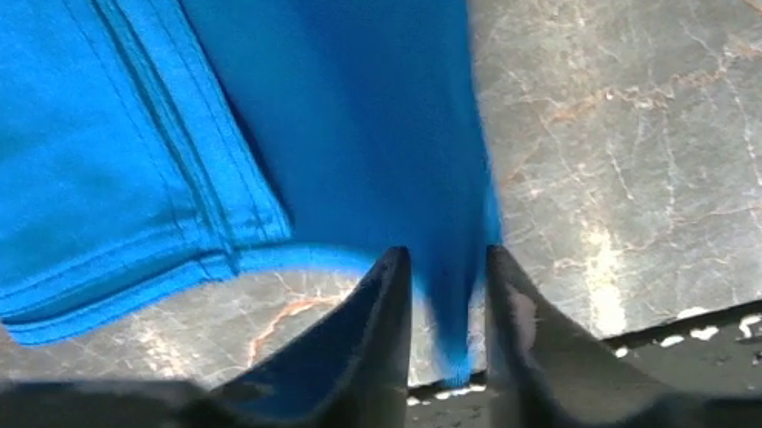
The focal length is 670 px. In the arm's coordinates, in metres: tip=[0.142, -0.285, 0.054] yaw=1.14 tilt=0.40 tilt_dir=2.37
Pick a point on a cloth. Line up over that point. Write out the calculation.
Cloth: pixel (133, 53)
Where the gripper would land: (432, 205)
Error right in the image ~ -0.069 m
Error up in the image ~ 0.039 m
Image right, in the arm's axes = (cos(yaw), sin(yaw)) = (cos(1.14), sin(1.14)) = (0.418, 0.909)
Image up, in the arm's axes = (-sin(yaw), cos(yaw)) = (-0.909, 0.418)
Move = error right * image right + error up * image up = -0.069 * (0.418, 0.909) + 0.039 * (-0.909, 0.418) = (-0.064, -0.046) m
New position = tip + move = (0.142, -0.285) + (-0.064, -0.046) = (0.078, -0.331) m
Length of the move = sqrt((-0.064)**2 + (-0.046)**2) = 0.079 m
Lined up before moving (within 0.02 m)? 0.079 >= 0.02, so no
